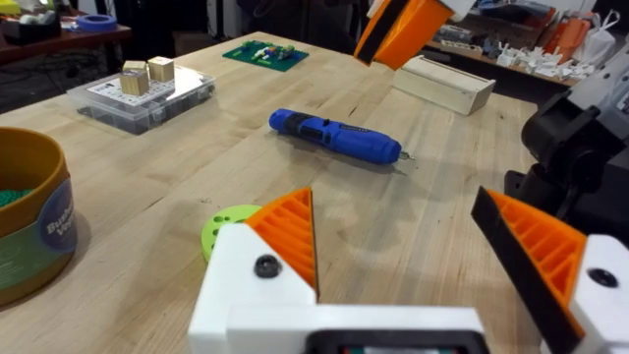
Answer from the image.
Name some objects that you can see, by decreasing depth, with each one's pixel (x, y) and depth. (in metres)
1. white plastic bag: [599, 44], 1.702 m
2. blue tape roll: [87, 23], 1.222 m
3. wooden box: [463, 92], 0.710 m
4. small wooden cube: [161, 69], 0.579 m
5. small wooden cube: [129, 65], 0.542 m
6. small wooden cube: [133, 82], 0.527 m
7. clear plastic organizer box: [103, 100], 0.524 m
8. blue electric screwdriver: [359, 143], 0.517 m
9. green plastic disc: [235, 213], 0.381 m
10. brown round container: [28, 159], 0.336 m

